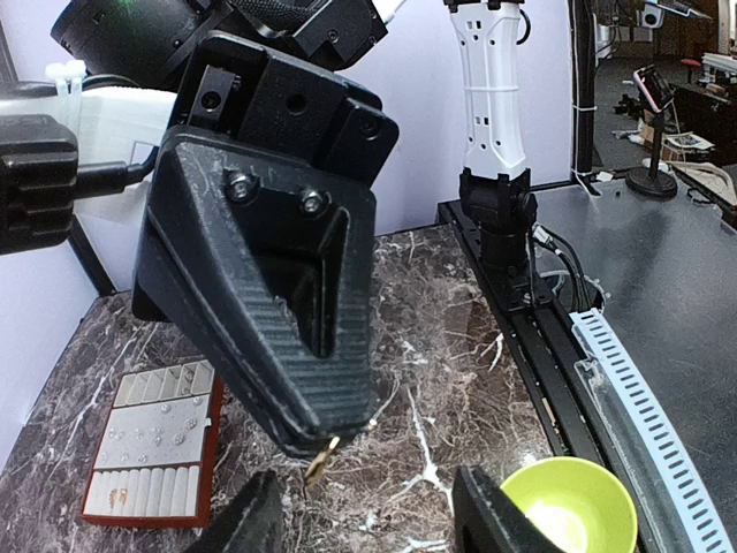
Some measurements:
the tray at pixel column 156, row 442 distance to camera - 14.3 inches
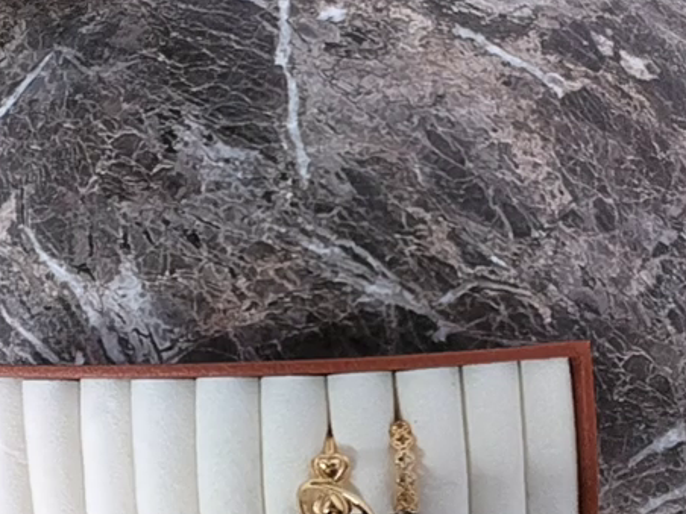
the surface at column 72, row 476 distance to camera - 4.1 inches
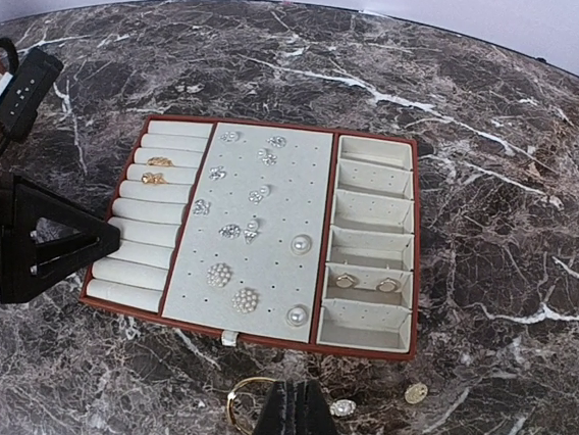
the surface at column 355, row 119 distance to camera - 11.2 inches
